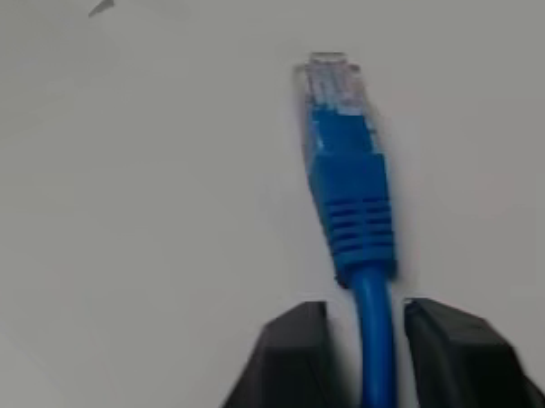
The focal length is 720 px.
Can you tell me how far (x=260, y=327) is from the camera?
104 millimetres

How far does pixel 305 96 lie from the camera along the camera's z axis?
0.13 metres

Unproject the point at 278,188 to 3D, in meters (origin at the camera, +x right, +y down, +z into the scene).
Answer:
(0.001, -0.002, 0.120)

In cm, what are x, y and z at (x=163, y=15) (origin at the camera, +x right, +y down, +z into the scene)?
(-2.2, -3.8, 14.8)

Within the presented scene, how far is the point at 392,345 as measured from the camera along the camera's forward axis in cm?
9.2

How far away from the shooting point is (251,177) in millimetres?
122

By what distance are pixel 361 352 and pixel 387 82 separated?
0.201 feet

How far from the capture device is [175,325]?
0.10 meters

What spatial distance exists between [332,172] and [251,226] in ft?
0.05

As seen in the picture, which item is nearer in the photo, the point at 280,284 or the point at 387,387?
the point at 387,387

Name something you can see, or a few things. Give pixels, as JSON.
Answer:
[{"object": "blue ethernet cable", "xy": [345, 179]}]

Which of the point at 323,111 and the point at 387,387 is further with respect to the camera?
the point at 323,111

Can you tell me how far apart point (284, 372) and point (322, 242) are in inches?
1.62

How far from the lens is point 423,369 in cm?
8.3

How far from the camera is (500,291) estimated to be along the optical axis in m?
0.11

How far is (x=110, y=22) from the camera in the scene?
14.7 centimetres
